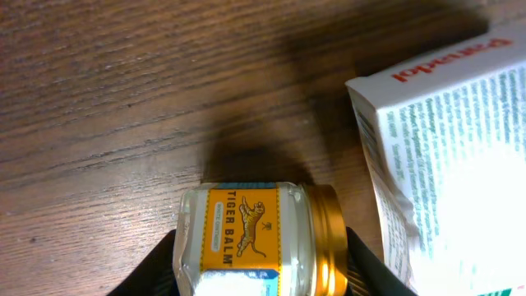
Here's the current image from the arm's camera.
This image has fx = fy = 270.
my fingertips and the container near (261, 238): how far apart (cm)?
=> 2
